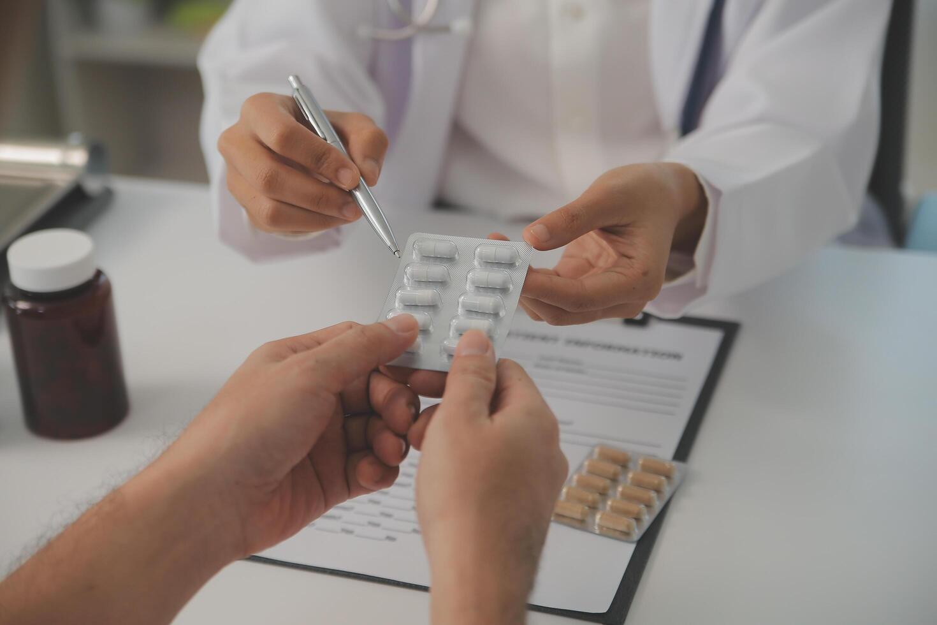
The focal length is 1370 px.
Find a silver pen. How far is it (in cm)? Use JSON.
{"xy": [336, 141], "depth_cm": 83.6}
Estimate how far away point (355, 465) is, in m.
0.737
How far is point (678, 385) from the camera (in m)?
0.892
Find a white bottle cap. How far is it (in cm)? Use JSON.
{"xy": [51, 261], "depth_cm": 79.4}
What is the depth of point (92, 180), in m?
1.094
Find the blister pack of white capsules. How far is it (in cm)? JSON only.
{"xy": [454, 293], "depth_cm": 74.7}
